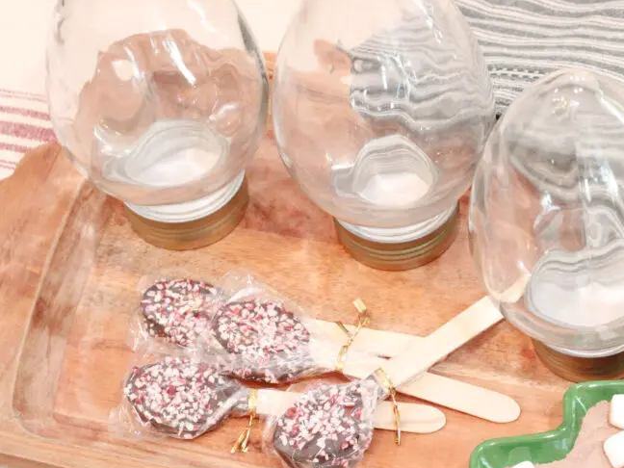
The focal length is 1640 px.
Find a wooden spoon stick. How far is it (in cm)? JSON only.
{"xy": [380, 418], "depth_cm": 74.6}
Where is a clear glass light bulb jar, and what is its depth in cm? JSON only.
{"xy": [584, 223], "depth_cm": 72.2}
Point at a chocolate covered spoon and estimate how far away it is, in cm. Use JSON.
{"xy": [223, 396], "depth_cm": 74.5}
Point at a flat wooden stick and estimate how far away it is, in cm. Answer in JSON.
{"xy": [427, 360], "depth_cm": 75.5}
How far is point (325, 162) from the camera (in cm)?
77.2
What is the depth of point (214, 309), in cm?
77.4
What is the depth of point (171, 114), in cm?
80.2
